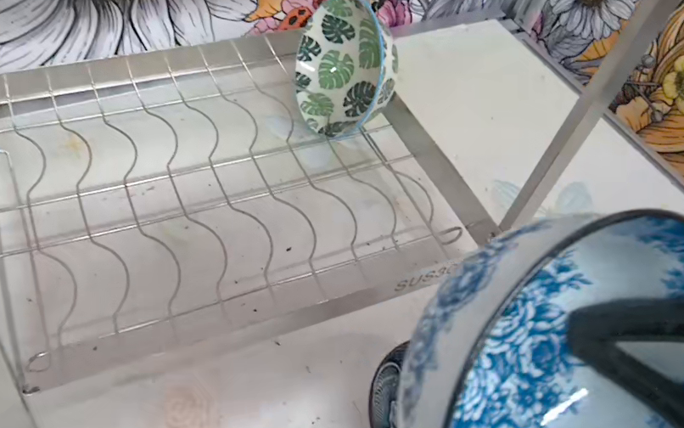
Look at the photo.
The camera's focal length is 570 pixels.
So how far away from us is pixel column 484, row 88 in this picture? 71.4 centimeters
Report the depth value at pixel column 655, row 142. 78.6 centimeters
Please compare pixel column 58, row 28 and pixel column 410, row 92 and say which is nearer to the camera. pixel column 58, row 28
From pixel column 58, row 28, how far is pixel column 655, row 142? 71.7 centimeters
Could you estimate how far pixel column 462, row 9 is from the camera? 84.3 centimeters
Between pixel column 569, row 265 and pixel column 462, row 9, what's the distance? 70.2 centimeters
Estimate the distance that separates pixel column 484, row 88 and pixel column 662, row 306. 54.2 centimeters
